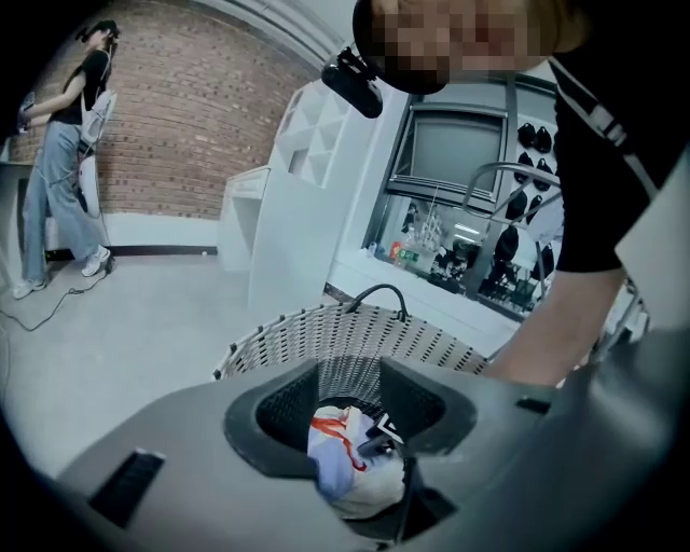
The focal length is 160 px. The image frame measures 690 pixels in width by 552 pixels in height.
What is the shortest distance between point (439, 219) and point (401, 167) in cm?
54.6

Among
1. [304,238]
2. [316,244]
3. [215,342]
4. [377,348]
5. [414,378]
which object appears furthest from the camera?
[316,244]

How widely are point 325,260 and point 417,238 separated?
820mm

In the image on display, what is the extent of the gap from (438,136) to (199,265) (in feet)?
7.488

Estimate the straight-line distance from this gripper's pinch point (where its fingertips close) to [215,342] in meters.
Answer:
0.752

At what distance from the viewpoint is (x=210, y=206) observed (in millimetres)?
1241

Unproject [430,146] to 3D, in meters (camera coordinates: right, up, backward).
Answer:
(0.758, 1.178, -1.132)

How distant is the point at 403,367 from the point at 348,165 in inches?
47.33

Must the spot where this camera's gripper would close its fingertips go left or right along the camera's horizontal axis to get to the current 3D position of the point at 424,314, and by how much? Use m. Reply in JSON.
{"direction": "right", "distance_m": 0.472}

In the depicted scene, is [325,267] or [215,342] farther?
[325,267]

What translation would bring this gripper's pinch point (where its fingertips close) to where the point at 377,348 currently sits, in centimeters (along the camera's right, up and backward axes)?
(6.7, -11.7, -25.4)

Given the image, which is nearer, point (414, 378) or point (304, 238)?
point (414, 378)

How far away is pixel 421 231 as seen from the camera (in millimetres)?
1313

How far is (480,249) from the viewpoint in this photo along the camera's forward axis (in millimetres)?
951

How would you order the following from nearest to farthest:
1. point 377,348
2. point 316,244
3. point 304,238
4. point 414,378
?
point 414,378 < point 377,348 < point 304,238 < point 316,244

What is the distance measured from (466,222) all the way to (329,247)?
1.102 metres

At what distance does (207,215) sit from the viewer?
1251 mm

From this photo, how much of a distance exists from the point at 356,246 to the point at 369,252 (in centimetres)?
12.9

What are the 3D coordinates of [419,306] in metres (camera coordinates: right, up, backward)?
(0.455, -0.185, -0.950)

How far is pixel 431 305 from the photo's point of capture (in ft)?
2.992

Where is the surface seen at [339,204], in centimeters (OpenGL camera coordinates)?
(-5.0, 50.2, -106.7)

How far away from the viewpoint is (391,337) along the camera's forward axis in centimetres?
35.9

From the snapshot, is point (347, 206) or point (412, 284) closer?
point (412, 284)

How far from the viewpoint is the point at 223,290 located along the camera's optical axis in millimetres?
883

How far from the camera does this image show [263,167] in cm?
60.4

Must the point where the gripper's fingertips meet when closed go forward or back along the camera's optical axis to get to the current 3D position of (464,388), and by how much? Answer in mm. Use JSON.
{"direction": "back", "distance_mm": 52}

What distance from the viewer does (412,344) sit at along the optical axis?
13.80 inches
